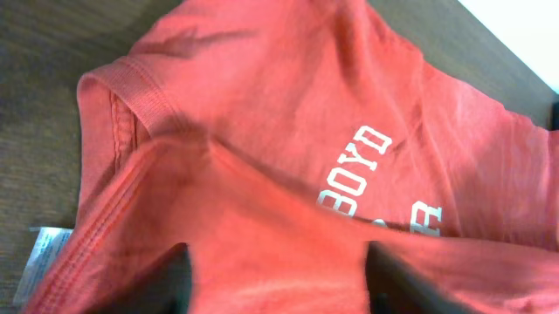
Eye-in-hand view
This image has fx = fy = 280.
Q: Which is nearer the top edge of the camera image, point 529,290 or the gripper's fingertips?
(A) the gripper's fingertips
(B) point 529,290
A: (A)
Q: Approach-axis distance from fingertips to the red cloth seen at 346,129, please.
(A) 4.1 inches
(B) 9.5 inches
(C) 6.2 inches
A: (C)
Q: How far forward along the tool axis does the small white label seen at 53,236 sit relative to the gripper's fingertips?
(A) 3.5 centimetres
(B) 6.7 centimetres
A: (A)
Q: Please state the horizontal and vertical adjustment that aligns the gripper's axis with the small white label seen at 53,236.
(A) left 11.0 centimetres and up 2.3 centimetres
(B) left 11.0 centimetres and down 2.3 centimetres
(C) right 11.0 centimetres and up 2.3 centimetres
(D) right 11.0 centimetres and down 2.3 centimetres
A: (B)
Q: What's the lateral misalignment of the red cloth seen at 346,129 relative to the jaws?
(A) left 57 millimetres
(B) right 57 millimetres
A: (B)
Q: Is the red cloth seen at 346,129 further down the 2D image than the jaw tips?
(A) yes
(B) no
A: (B)
